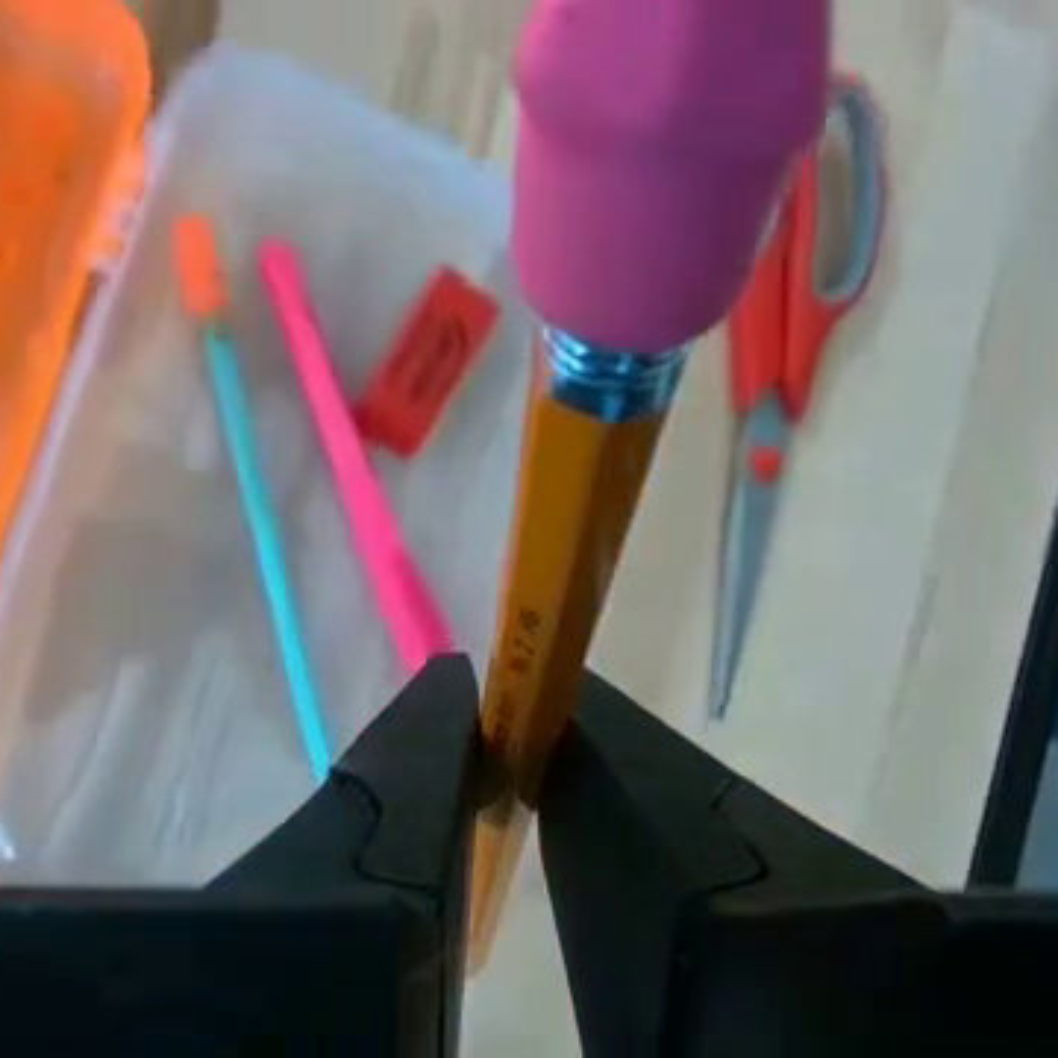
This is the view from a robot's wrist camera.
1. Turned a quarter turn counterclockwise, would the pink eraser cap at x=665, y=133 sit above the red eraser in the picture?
yes
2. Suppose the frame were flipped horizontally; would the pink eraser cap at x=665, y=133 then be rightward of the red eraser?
no
